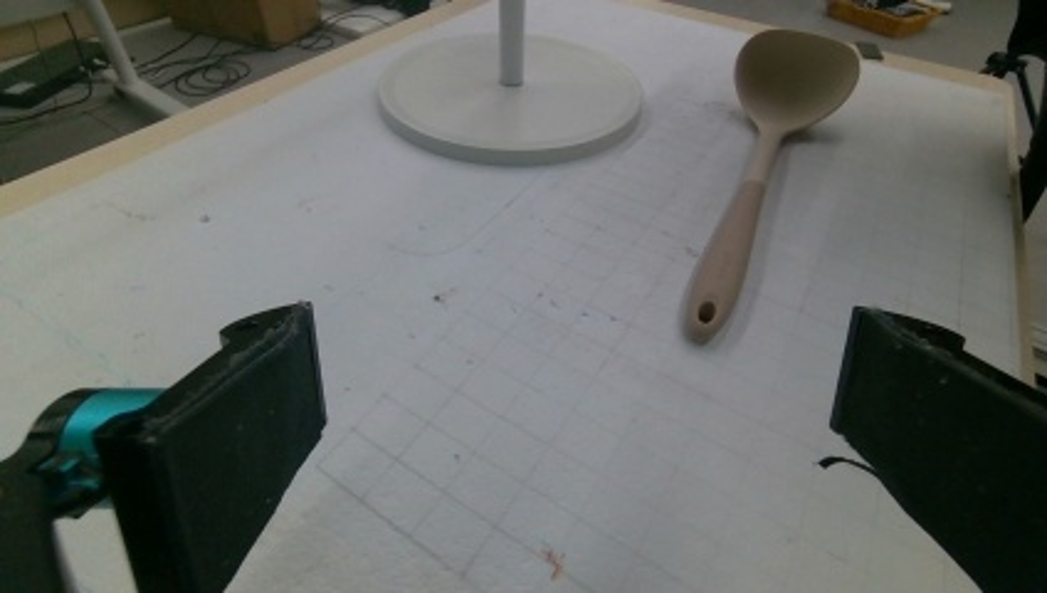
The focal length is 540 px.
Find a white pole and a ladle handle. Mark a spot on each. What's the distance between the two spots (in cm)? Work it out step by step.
White pole: pixel (509, 50), depth ~ 40.7 cm
Ladle handle: pixel (717, 277), depth ~ 27.3 cm
Difference across the image ~ 20.8 cm
Depth difference = 40.7 - 27.3 = 13.4 cm
Straight-line distance = sqrt(difference across the image**2 + depth difference**2) = sqrt(20.8**2 + 13.4**2) = 24.7 cm
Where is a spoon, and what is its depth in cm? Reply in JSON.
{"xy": [793, 67], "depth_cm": 40.8}
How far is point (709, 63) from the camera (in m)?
0.527
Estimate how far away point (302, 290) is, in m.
0.272
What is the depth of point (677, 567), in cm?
18.2
